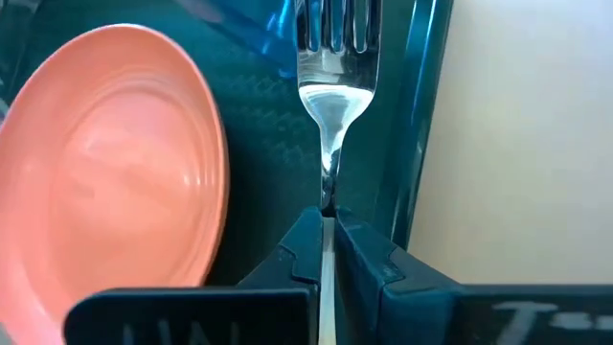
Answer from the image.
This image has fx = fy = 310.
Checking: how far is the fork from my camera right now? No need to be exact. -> Approx. 0.11 m.
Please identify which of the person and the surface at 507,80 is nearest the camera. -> No person in view, so I can't say.
